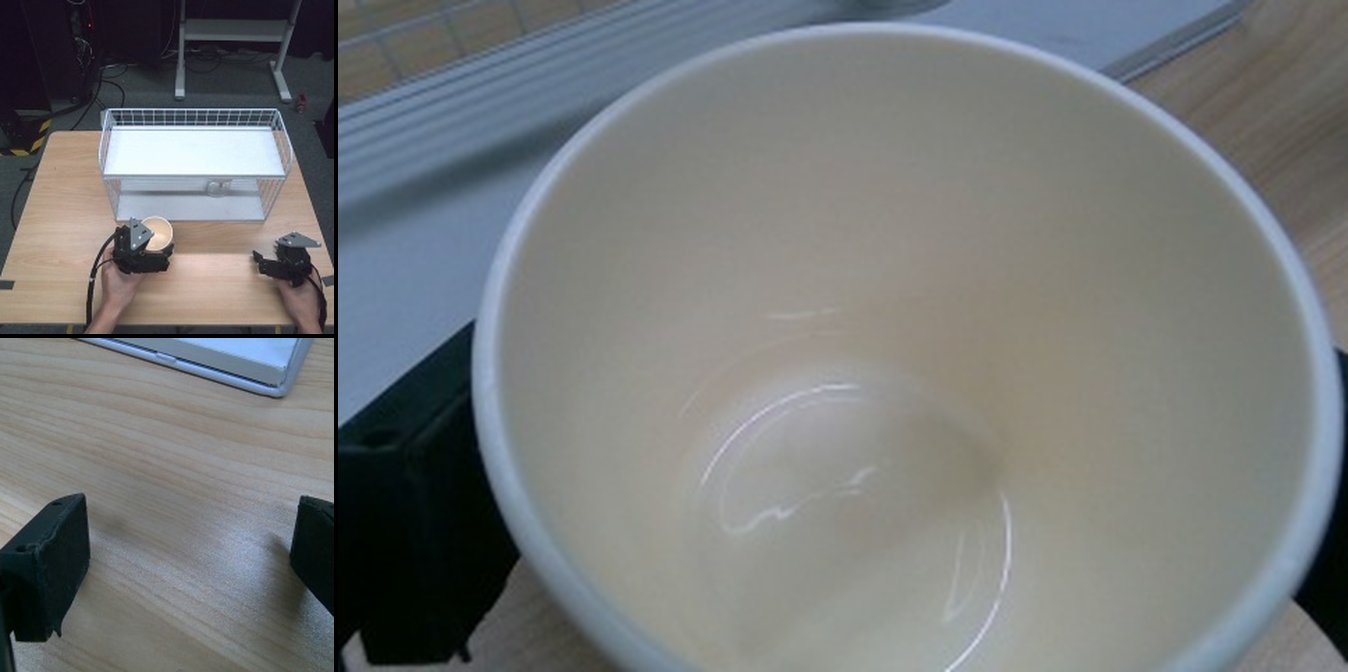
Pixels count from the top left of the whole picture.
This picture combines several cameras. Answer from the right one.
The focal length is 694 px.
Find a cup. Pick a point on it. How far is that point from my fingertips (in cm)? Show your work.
Where the fingertips would meet: pixel (856, 337), depth ≈ 11.4 cm
Cup: pixel (887, 351), depth ≈ 13.8 cm
Ahead = object depth - fingertip depth = 13.8 - 11.4 = 2.4 cm
Right of the fingertips ≈ 0.8 cm
Down from the fingertips ≈ 0.5 cm
Total distance = sqrt(ahead^2 + right^2 + down^2) = sqrt(2.4^2 + 0.8^2 + 0.5^2) = 2.6 cm
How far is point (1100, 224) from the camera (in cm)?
9.4
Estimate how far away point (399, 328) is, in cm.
19.0
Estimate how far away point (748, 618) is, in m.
0.111
